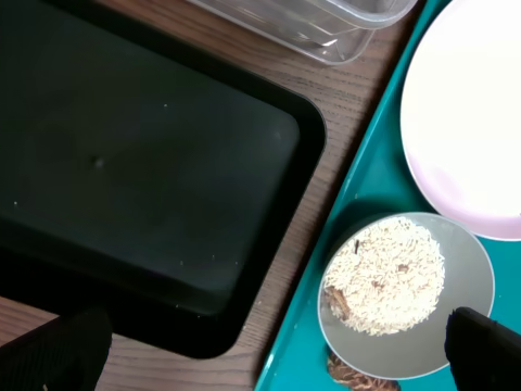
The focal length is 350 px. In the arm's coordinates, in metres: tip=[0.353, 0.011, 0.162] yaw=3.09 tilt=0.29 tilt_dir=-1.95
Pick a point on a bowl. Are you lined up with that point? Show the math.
Bowl: at (398, 356)
Where the gripper would land: (256, 202)
Gap right in the picture ≈ 0.103 m
Gap up in the picture ≈ -0.110 m
Picture right, in the arm's axes = (cos(yaw), sin(yaw)) = (cos(3.09), sin(3.09)) = (-0.999, 0.052)
Picture up, in the arm's axes = (-sin(yaw), cos(yaw)) = (-0.052, -0.999)
Move = gap right · picture right + gap up · picture up = 0.103 · (-0.999, 0.052) + (-0.110) · (-0.052, -0.999) = (-0.097, 0.115) m
Goal = tip + move = (0.353, 0.011) + (-0.097, 0.115) = (0.256, 0.126) m
Length of the move = √((-0.097)² + 0.115²) = 0.150 m
Lined up (within 0.02 m)? 0.150 ≥ 0.02, so no
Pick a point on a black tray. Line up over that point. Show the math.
Black tray: at (85, 221)
Where the gripper would land: (256, 202)
Gap right in the picture ≈ -0.122 m
Gap up in the picture ≈ -0.013 m
Picture right, in the arm's axes = (cos(yaw), sin(yaw)) = (cos(3.09), sin(3.09)) = (-0.999, 0.052)
Picture up, in the arm's axes = (-sin(yaw), cos(yaw)) = (-0.052, -0.999)
Move = gap right · picture right + gap up · picture up = -0.122 · (-0.999, 0.052) + (-0.013) · (-0.052, -0.999) = (0.123, 0.007) m
Goal = tip + move = (0.353, 0.011) + (0.123, 0.007) = (0.476, 0.018) m
Length of the move = √(0.123² + 0.007²) = 0.123 m
Lined up before moving (within 0.02 m)? 0.123 ≥ 0.02, so no
